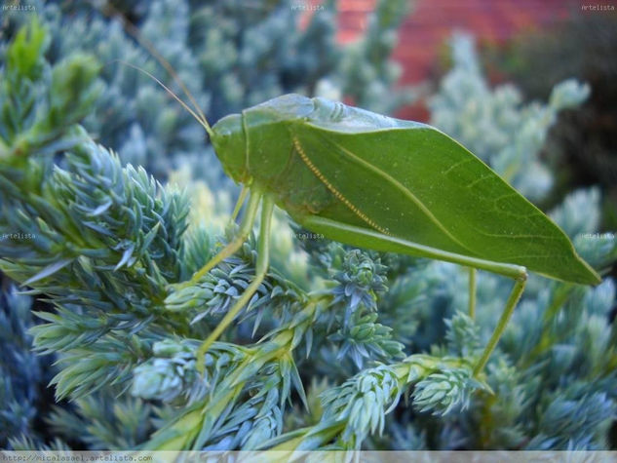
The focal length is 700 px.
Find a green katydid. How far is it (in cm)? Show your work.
Location: (378, 196)
Opposite edges: (144, 71), (597, 274)
Size in pixels = √((597 − 144)² + (274 − 71)²) = 496 px
Actual size ≈ 6.3 cm
Depth = focal length × actual size ÷ size in pixels = 700 × 6.3 ÷ 496 = 8.9 cm
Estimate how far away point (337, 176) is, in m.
0.090
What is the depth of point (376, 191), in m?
0.090
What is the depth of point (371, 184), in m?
0.090
